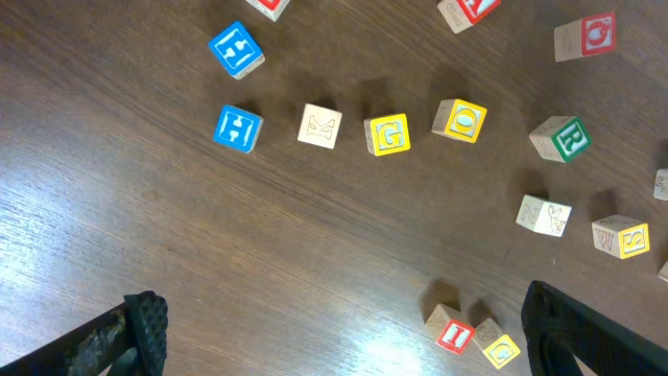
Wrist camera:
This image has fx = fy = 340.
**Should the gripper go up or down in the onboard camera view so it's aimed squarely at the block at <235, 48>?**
It has to go up to point at the block at <235, 48>.

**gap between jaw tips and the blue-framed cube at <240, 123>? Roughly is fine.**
206 millimeters.

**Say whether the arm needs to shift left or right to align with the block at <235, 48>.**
That's left.

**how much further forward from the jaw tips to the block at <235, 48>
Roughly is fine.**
206 millimeters from the fingertips.

